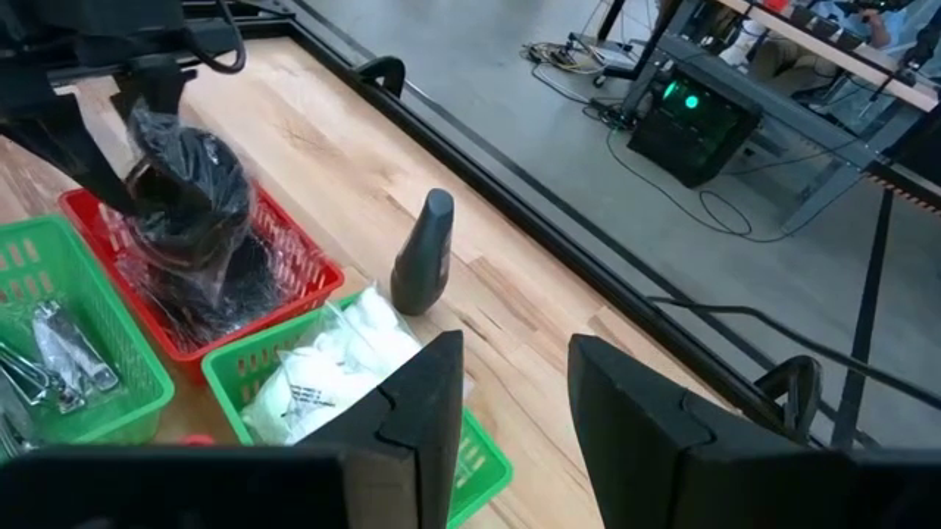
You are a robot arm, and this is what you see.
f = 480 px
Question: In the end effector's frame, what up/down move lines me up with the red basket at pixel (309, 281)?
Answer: 6.9 cm down.

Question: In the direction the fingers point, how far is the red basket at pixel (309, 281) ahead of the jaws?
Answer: 20.8 cm.

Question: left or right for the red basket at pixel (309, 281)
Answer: Left.

